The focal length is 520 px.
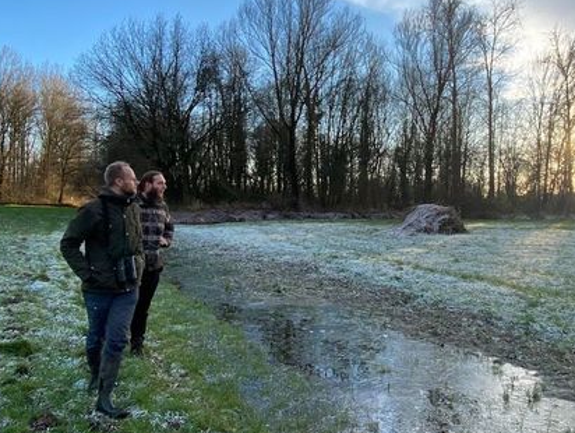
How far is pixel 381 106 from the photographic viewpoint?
154 feet

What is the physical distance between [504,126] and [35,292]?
143ft

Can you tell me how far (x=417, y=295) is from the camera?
1091cm

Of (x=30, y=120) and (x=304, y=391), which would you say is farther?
(x=30, y=120)

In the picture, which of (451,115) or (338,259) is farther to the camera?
(451,115)

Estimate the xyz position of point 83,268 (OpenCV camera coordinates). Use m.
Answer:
(-1.78, 0.47, 5.11)

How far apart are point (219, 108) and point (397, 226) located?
1028 inches

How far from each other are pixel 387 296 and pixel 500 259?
5783 millimetres

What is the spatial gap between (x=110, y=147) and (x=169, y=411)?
43.1 meters

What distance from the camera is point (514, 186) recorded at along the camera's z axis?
44.7 meters

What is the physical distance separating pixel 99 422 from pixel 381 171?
140ft

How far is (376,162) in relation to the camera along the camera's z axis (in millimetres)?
46169

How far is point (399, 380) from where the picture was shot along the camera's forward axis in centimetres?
627

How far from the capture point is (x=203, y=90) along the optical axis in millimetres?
46296

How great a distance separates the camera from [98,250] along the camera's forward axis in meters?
5.12

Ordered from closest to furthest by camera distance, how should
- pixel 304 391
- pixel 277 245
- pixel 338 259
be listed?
pixel 304 391 → pixel 338 259 → pixel 277 245

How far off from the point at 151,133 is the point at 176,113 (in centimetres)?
256

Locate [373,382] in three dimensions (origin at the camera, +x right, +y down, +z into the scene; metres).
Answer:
(1.06, 2.00, 6.25)

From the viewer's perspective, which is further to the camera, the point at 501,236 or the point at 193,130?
the point at 193,130

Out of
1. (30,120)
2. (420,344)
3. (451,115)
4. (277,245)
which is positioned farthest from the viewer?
(30,120)

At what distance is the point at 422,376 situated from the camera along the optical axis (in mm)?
6400

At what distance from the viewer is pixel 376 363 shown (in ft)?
22.8

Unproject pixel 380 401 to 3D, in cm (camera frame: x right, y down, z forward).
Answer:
(104, 203, 565)
